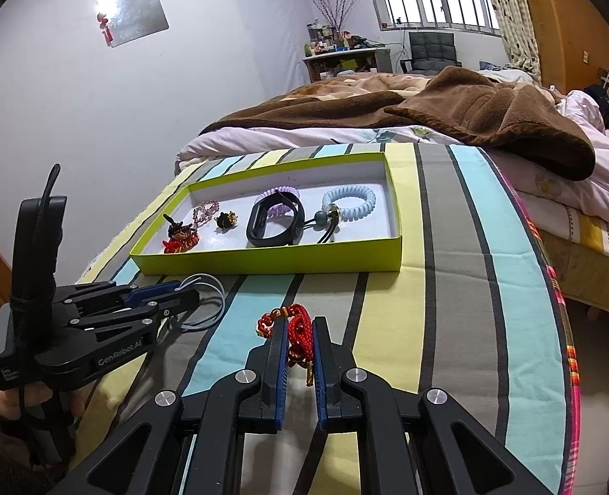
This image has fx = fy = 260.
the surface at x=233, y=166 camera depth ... 17.1 inches
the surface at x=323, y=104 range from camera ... 27.9 inches
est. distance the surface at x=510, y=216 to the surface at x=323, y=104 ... 26.4 inches
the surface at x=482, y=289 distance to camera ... 6.1 inches
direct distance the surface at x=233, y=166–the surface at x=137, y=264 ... 10.0 inches
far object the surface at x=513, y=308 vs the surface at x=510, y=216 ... the surface at x=510, y=216
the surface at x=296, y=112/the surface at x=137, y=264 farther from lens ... the surface at x=296, y=112
